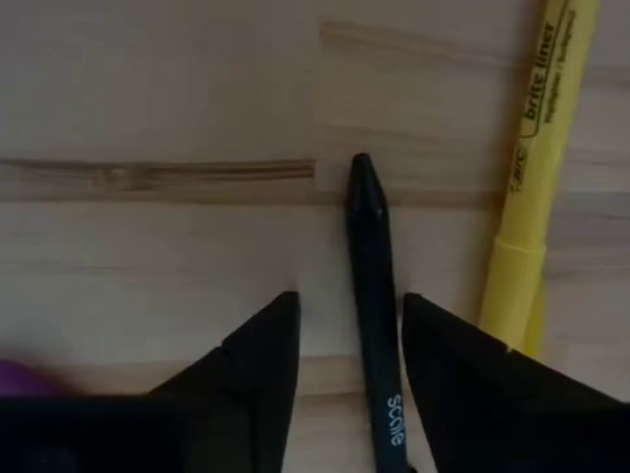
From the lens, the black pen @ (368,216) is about 9 centimetres away.
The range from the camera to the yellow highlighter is 10 centimetres.
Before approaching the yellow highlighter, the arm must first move 4 centimetres right and 1 centimetre up.
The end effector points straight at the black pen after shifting 0 centimetres right and 3 centimetres up.
